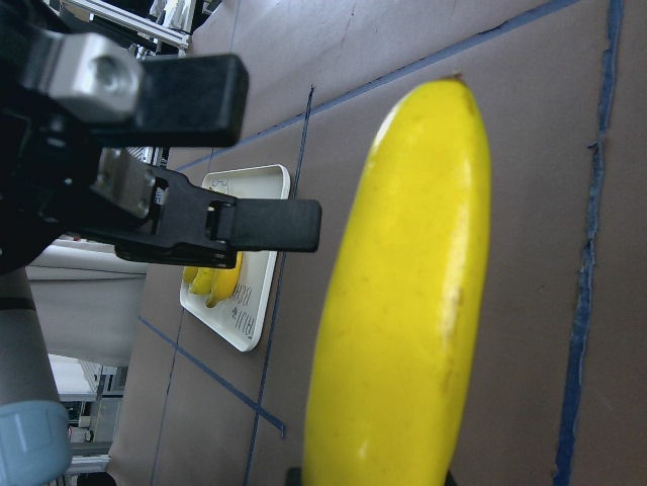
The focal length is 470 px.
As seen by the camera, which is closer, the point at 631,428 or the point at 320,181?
the point at 631,428

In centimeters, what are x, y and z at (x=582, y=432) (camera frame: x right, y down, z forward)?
(14.9, 11.1, 26.9)

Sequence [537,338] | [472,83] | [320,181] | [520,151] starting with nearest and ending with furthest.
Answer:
[537,338] → [520,151] → [472,83] → [320,181]

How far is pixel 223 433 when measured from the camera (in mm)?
675

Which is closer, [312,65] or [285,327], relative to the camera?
[285,327]

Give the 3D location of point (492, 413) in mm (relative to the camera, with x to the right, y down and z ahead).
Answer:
(115, 118, 320)

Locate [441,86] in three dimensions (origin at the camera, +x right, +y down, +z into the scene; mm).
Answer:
(35, -46, 139)

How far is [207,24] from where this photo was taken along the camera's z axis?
119.6 cm

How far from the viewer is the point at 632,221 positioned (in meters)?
0.267

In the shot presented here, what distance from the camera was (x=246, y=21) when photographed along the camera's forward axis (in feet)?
3.060

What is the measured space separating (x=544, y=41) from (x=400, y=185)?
287 mm

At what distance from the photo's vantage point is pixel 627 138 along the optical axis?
0.910 ft

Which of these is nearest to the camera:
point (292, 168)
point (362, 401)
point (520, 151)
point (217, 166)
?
point (362, 401)

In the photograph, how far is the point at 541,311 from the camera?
0.996ft

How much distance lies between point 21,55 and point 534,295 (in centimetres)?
30.0

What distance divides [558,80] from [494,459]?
10.30 inches

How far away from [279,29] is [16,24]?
0.707 metres

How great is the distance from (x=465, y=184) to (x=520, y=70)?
281 mm

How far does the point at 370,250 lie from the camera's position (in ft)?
0.394

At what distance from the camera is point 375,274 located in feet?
0.383

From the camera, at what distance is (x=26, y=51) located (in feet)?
0.423

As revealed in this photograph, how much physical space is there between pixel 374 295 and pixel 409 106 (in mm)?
58

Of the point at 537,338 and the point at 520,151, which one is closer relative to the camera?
the point at 537,338
